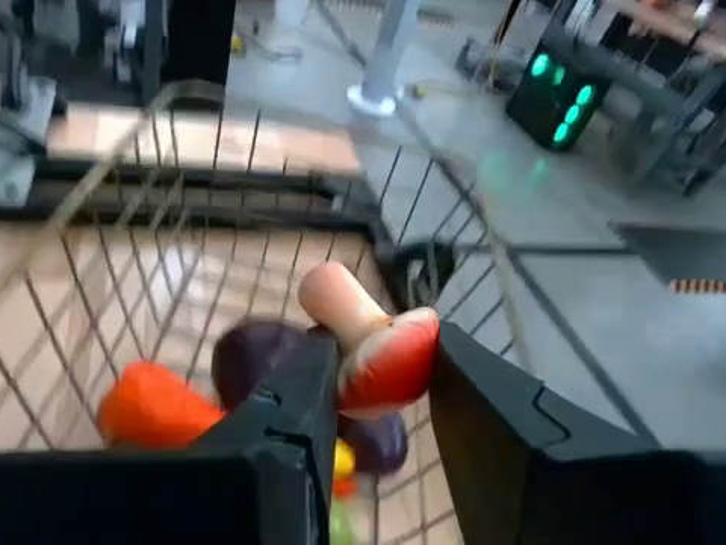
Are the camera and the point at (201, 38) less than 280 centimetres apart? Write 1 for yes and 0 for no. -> 1
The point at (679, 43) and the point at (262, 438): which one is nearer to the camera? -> point at (262, 438)
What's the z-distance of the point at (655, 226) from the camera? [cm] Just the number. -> 281
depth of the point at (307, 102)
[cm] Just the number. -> 252
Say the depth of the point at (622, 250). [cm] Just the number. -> 248
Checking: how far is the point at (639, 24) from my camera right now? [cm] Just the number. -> 296
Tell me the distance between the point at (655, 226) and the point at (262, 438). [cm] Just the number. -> 320
